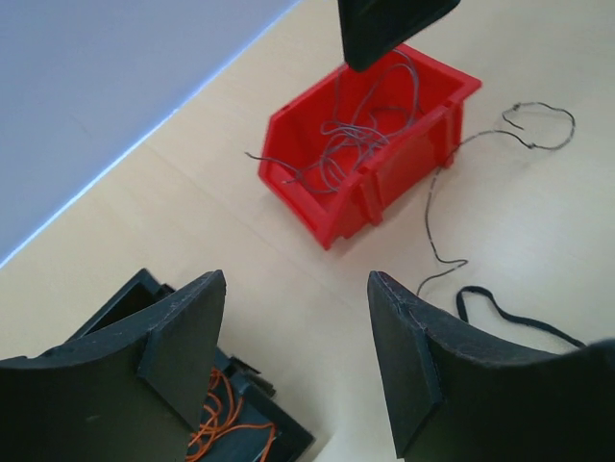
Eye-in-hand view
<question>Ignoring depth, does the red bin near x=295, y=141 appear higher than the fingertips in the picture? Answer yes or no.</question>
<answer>yes</answer>
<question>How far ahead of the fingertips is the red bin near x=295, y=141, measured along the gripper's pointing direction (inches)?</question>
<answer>8.7</answer>
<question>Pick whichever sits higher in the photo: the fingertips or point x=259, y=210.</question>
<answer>point x=259, y=210</answer>
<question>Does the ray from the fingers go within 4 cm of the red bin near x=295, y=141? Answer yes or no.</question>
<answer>no</answer>
